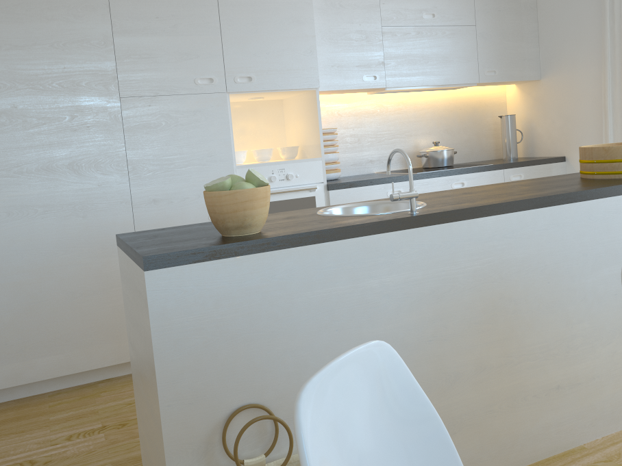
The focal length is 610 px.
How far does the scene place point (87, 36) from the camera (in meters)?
3.13

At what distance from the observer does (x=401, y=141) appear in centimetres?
467

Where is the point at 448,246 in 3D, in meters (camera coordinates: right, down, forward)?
(0.45, 0.04, 1.99)

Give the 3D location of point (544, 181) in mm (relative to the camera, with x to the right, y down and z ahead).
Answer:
(1036, -229, 2695)

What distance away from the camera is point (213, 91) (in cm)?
343

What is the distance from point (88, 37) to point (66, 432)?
1.97m

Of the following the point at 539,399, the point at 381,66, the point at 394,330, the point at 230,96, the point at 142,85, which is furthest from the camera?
the point at 381,66

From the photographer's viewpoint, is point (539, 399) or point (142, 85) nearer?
point (539, 399)

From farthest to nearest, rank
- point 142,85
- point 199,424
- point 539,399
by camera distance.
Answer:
1. point 142,85
2. point 539,399
3. point 199,424

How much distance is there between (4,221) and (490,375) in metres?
2.43

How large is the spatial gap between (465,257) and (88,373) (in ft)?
7.62

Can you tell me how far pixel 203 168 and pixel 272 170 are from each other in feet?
1.42

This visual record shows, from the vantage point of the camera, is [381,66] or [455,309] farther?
[381,66]

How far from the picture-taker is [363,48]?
4.03 metres

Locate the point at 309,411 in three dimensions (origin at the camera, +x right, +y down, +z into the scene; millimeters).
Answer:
(-2, 227, 787)

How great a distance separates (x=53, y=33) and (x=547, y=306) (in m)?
2.67

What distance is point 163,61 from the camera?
130 inches

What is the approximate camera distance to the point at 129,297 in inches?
77.6

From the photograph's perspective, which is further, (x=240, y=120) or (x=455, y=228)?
(x=240, y=120)

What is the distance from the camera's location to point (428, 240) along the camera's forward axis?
196 centimetres

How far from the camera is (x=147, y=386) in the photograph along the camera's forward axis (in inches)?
72.1

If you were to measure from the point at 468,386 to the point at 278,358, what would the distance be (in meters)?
0.71

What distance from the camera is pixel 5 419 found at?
3.00 metres
